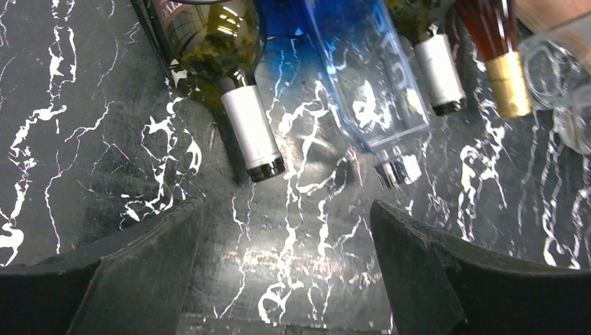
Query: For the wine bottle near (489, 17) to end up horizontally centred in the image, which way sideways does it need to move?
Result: left
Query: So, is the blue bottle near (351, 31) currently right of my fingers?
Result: Yes.
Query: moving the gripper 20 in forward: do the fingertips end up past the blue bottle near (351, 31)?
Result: Yes.
